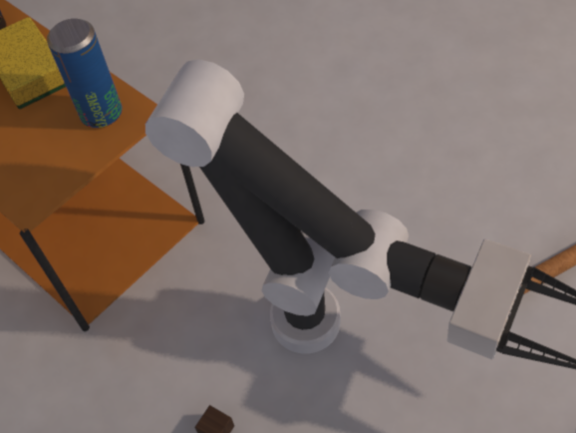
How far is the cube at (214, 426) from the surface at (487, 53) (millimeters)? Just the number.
763

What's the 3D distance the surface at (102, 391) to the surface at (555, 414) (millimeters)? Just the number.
573

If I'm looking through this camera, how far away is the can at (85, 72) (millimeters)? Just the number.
873

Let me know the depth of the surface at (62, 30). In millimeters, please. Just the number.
859

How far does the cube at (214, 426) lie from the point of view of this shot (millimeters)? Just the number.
953

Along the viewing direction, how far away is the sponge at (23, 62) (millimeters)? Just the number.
977

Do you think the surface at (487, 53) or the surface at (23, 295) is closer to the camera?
surface at (23, 295)

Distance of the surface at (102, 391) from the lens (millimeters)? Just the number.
1024

